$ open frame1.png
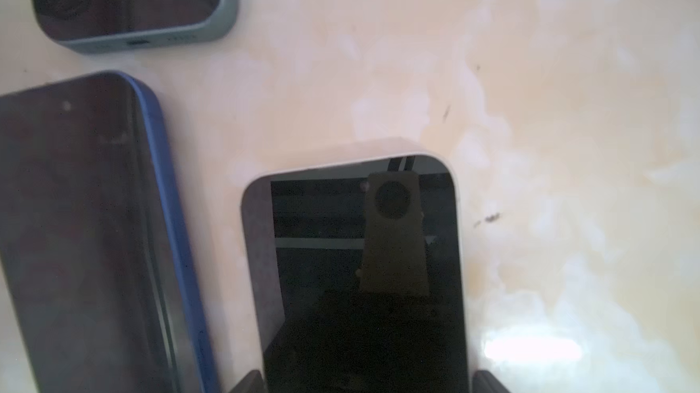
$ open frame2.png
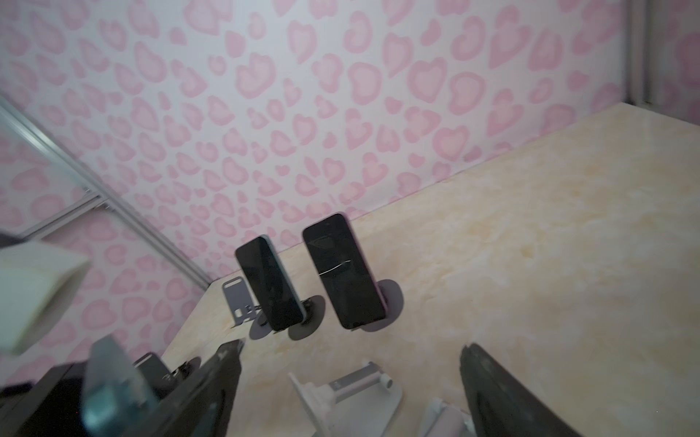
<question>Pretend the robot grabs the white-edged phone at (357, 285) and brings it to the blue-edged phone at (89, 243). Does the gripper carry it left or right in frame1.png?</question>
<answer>left</answer>
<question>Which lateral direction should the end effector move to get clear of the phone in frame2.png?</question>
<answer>left</answer>
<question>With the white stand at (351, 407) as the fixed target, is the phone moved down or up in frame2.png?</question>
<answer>down</answer>
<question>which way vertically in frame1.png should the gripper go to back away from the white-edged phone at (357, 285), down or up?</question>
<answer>down</answer>
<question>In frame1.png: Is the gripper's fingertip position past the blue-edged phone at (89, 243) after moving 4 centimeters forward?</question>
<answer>yes</answer>
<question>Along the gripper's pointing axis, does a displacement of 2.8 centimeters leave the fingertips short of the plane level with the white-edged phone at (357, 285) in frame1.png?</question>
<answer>no</answer>
